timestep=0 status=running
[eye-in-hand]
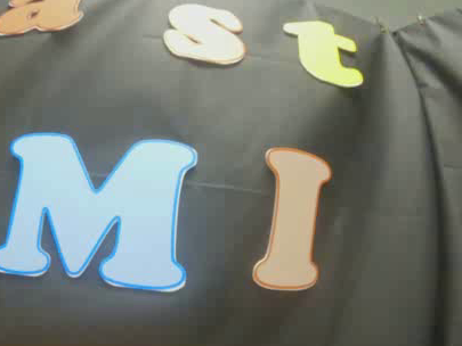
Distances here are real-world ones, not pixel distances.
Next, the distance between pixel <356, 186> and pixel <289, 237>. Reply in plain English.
The distance from pixel <356, 186> to pixel <289, 237> is 21.1 cm.
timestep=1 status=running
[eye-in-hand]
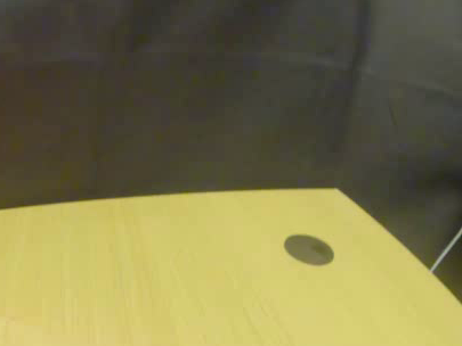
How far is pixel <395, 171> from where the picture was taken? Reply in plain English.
Looking through the camera, pixel <395, 171> is about 51.5 cm away.
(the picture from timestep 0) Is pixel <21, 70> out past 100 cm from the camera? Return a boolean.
false
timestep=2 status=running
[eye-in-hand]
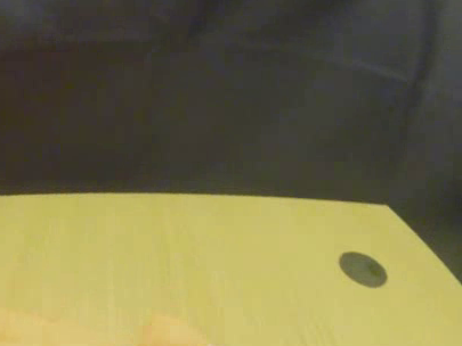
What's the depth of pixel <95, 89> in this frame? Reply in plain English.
As far as I can tell, pixel <95, 89> is 33.7 cm from the camera.
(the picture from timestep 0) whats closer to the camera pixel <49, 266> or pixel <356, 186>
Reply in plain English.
The nearer to the camera, of pixel <49, 266> and pixel <356, 186>, is pixel <49, 266>.
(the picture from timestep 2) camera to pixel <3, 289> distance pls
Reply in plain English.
Seen from the camera, pixel <3, 289> lies at a depth of 21.2 cm.
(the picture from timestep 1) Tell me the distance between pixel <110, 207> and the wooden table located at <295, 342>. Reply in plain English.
From pixel <110, 207> to the wooden table located at <295, 342> it is 25.3 cm.
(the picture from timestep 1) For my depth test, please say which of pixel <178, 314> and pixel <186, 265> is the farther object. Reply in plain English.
Checking pixel <178, 314> against pixel <186, 265>, the farther from the camera turns out to be pixel <186, 265>.
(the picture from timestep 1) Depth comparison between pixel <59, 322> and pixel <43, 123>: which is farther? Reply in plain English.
Comparing pixel <59, 322> with pixel <43, 123>, the object at greater depth is pixel <43, 123>.
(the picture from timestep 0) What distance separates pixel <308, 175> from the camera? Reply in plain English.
The depth of pixel <308, 175> is 71.1 cm.
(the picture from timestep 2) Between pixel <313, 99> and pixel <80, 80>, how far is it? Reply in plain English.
The estimated distance from pixel <313, 99> to pixel <80, 80> is 24.5 cm.
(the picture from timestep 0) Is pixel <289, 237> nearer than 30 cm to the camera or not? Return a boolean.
false
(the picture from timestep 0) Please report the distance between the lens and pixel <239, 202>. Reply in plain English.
Pixel <239, 202> is at a depth of 65.9 cm.
